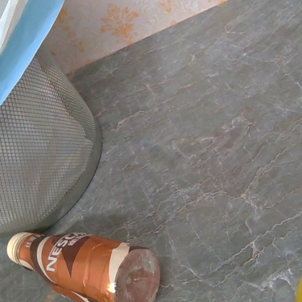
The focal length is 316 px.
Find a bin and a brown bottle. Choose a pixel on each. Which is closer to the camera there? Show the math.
Bin: at (16, 177), depth ≈ 28.6 cm
Brown bottle: at (84, 271), depth ≈ 23.0 cm
Compare the depths: 23.0 < 28.6
Closer: brown bottle
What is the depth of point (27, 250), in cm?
29.7
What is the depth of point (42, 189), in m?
0.313
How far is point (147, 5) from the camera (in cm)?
43.5
